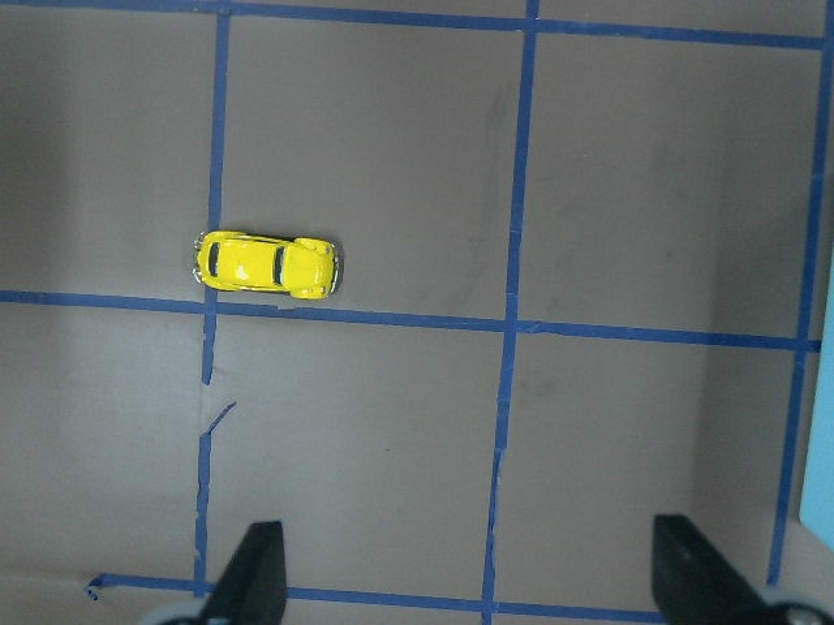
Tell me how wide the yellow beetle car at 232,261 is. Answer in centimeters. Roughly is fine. About 4 centimeters
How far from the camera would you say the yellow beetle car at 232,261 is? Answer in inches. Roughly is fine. About 18 inches
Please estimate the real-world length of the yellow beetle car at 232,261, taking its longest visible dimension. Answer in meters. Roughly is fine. About 0.11 meters
